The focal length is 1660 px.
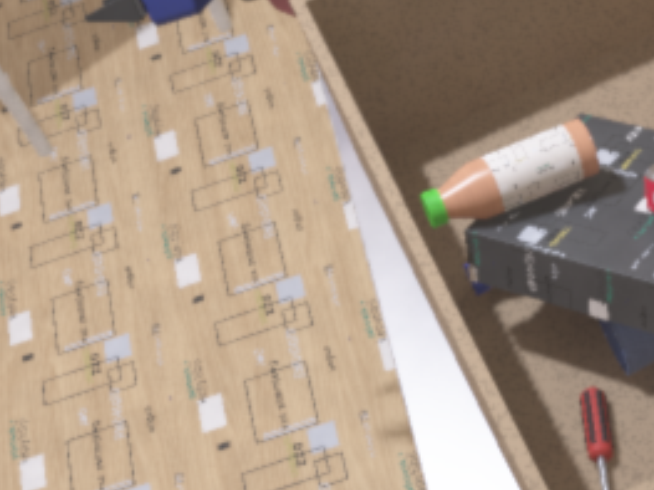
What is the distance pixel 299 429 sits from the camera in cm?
237.2

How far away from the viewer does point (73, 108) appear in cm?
293.1

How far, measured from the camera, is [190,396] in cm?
246.7

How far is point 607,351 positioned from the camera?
1407 millimetres

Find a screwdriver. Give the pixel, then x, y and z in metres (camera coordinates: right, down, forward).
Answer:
(598, 431), at (0.221, 0.152, 1.337)

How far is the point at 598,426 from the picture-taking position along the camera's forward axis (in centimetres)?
134.0

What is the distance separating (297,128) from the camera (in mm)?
2742

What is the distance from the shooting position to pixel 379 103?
1573 millimetres

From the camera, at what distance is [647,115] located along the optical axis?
1.555m
